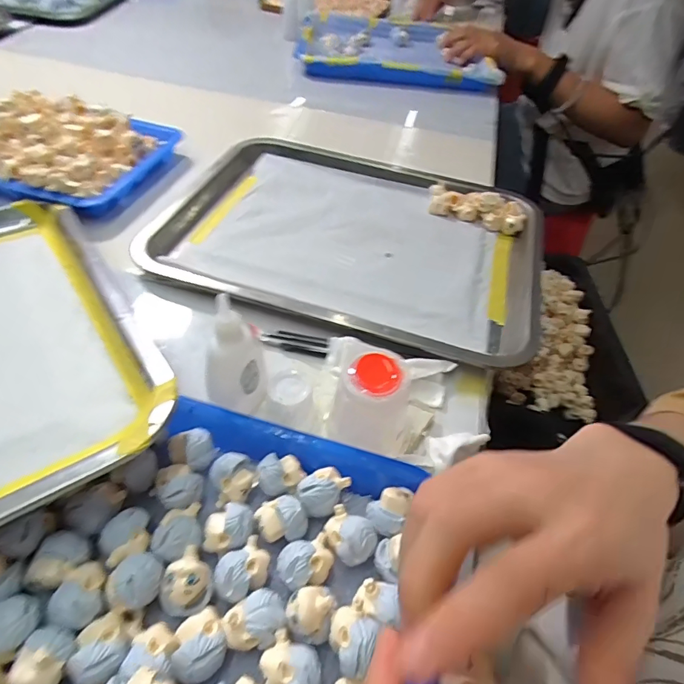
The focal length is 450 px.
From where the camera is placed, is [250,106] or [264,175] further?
[250,106]

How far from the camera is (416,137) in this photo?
2.089ft

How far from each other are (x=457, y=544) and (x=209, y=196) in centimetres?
44.5

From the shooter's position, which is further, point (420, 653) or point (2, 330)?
point (2, 330)

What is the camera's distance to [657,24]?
2.343 feet

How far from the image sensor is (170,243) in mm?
415

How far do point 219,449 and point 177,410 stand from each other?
0.117 feet

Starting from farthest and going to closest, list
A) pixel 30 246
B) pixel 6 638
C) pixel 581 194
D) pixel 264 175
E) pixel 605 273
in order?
pixel 605 273, pixel 581 194, pixel 264 175, pixel 30 246, pixel 6 638

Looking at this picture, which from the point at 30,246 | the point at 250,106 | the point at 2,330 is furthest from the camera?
the point at 250,106

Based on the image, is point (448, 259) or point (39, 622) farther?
point (448, 259)

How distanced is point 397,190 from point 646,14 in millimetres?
548

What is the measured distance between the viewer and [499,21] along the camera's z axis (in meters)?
1.011

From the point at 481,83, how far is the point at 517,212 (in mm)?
359

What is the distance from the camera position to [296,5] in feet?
2.624

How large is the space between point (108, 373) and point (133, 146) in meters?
0.322

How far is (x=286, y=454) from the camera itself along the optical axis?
0.270 meters

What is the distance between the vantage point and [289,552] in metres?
0.230

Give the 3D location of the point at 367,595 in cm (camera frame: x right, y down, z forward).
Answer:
(1.2, 12.2, 21.7)

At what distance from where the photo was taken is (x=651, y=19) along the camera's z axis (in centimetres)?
70.2

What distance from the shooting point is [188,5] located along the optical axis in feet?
3.091

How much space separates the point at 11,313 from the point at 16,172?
186 mm

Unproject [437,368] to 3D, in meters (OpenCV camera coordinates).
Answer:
(0.071, 0.020, 0.337)

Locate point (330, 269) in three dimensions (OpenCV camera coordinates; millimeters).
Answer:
(-11, -68, 417)
